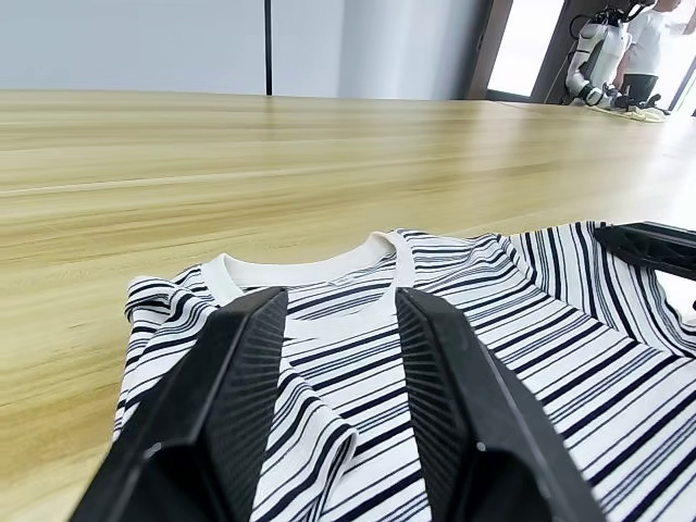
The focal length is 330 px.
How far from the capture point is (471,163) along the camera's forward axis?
0.551 meters

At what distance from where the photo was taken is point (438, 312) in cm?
7.5

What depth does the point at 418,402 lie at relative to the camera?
2.94 inches

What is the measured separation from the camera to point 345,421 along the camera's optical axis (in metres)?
0.143

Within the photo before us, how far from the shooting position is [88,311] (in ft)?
0.650

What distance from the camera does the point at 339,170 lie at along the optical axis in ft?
1.493

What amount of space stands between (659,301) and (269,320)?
288mm

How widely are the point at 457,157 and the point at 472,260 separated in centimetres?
36.5

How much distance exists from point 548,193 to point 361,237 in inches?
12.86

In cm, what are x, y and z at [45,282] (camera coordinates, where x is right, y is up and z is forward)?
(-19.9, -0.1, 21.4)

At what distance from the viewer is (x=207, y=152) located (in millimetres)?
449

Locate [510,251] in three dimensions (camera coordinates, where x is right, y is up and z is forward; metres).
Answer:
(0.137, 0.025, 0.283)

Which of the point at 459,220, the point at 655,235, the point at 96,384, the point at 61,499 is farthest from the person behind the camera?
the point at 459,220

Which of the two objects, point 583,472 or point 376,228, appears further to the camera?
point 376,228

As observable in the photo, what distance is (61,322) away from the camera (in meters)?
0.189

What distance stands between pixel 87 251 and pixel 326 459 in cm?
23.5

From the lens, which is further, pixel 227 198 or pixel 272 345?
pixel 227 198

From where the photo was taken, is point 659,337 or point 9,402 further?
point 659,337

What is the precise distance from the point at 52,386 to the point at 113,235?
0.148m

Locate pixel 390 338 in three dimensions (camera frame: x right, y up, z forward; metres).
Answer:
(0.025, -0.036, 0.205)

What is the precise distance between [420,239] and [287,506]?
0.707 feet

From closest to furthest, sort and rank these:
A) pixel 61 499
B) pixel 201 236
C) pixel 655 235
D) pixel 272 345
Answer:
1. pixel 272 345
2. pixel 61 499
3. pixel 655 235
4. pixel 201 236

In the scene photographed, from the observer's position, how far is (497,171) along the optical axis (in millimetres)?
531
